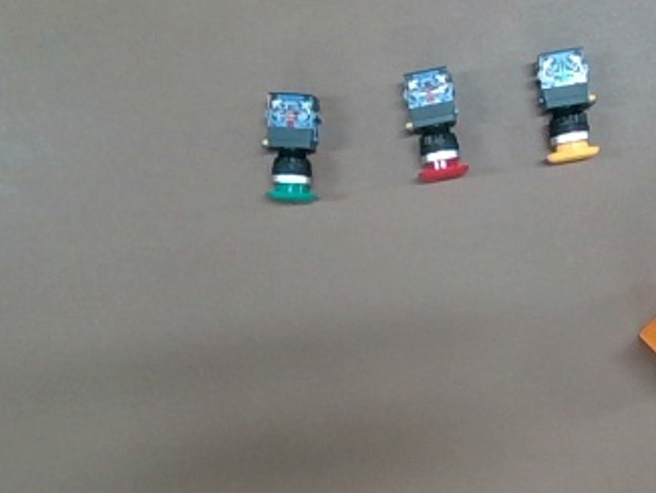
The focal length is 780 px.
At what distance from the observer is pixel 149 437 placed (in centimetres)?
66.3

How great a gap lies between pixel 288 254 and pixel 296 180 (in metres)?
0.065

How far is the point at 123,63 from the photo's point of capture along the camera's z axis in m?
0.635

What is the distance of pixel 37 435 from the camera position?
26.75 inches

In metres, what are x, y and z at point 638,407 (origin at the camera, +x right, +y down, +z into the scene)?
(0.248, 0.128, 0.587)

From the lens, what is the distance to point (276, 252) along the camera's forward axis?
24.73 inches

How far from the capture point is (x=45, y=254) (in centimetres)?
66.2

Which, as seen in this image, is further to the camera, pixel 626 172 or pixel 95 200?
pixel 95 200

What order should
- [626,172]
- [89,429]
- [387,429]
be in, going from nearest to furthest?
1. [626,172]
2. [387,429]
3. [89,429]

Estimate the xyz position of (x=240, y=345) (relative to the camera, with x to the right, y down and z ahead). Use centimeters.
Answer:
(-6.9, 8.0, 64.1)

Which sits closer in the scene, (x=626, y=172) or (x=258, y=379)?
(x=626, y=172)

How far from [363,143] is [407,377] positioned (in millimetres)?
187

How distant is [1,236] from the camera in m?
0.667

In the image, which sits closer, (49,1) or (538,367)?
(538,367)

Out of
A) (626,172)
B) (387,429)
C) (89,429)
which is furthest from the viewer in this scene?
(89,429)

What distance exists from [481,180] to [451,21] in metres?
0.119

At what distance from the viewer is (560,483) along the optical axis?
60.4 cm

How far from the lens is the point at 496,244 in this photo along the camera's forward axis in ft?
1.956

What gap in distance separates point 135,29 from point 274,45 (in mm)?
106

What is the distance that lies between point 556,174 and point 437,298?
0.437 feet

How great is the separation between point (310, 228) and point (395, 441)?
185 mm

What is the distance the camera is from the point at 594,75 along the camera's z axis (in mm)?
570

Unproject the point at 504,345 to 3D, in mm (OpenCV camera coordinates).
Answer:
(139, 78, 602)
